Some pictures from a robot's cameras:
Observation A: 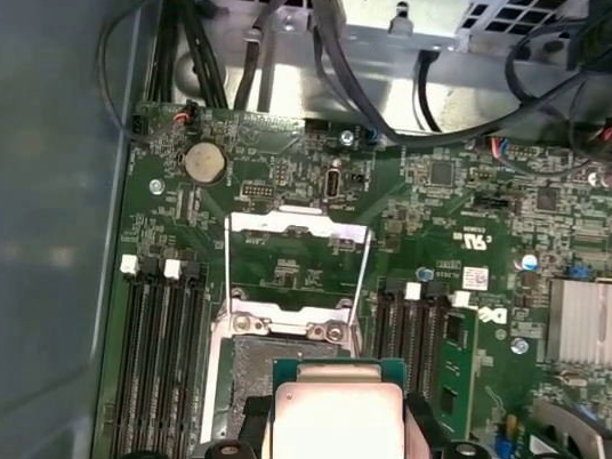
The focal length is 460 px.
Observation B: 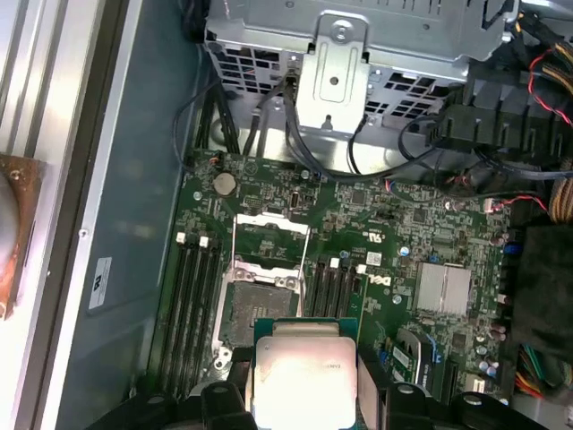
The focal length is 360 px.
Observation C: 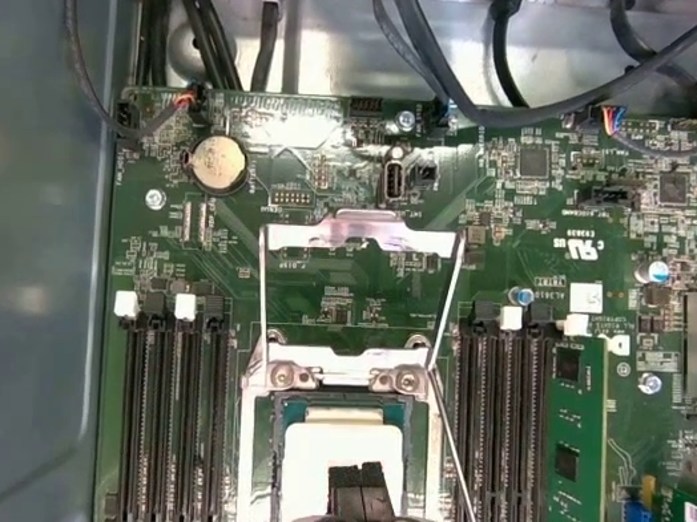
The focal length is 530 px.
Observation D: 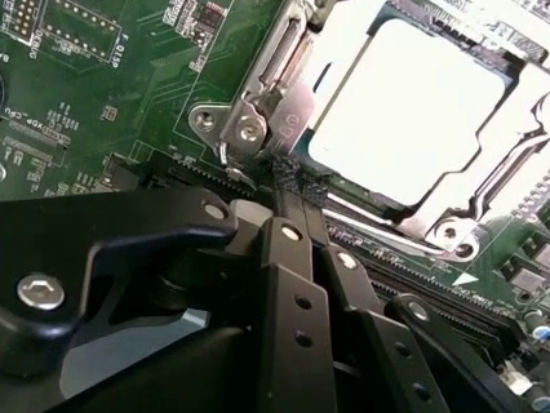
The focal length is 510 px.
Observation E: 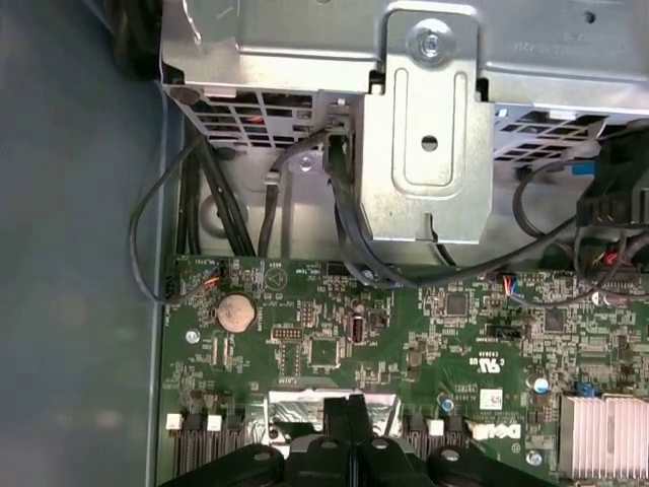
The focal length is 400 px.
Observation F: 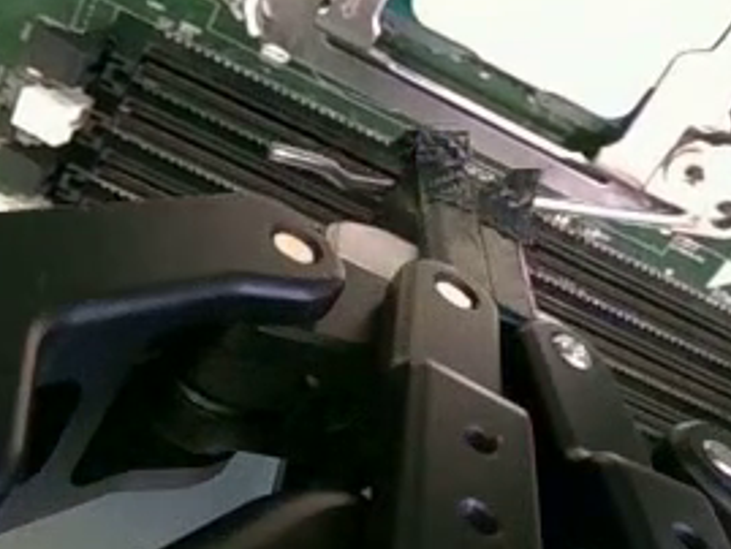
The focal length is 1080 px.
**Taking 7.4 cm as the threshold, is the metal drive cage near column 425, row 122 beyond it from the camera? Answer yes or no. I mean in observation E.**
Yes.

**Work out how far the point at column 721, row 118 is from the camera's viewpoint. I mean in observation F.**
17.0 cm.

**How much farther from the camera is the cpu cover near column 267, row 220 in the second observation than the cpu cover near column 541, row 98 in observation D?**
13.8 cm.

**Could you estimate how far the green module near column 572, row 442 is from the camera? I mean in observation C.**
18.5 cm.

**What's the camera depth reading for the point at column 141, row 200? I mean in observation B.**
24.8 cm.

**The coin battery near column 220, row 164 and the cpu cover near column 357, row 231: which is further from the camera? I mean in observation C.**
The coin battery.

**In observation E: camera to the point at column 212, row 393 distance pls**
21.9 cm.

